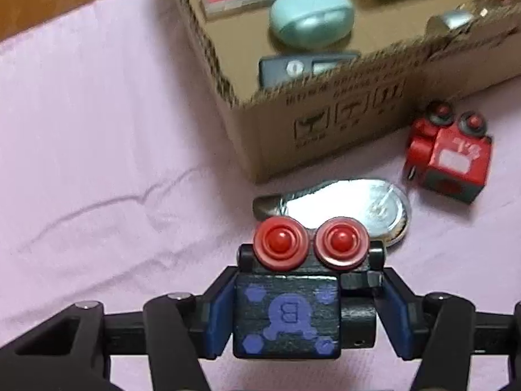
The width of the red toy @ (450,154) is 50 millimeters.
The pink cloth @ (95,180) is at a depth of 248 millimeters.
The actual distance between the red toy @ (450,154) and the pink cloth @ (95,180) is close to 218 millimeters.
